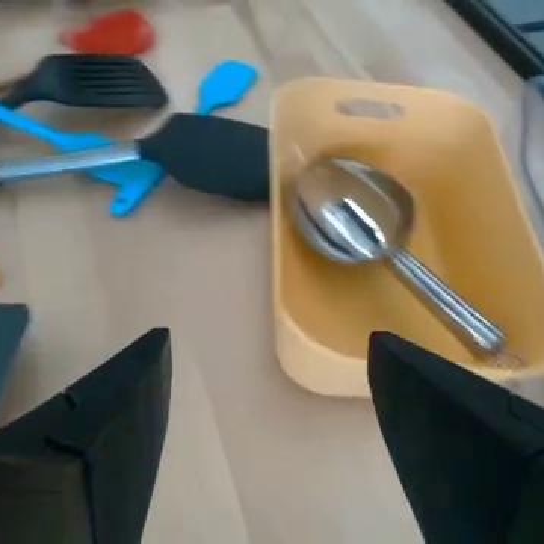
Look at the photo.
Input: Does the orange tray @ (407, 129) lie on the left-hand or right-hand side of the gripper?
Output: Right
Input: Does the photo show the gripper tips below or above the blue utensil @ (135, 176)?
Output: Below
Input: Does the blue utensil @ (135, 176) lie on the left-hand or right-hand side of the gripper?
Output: Left
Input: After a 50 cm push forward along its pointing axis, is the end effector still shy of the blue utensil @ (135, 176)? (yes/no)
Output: No
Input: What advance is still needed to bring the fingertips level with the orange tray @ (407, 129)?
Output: 267 mm
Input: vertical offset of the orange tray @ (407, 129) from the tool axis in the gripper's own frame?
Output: Up: 27 mm
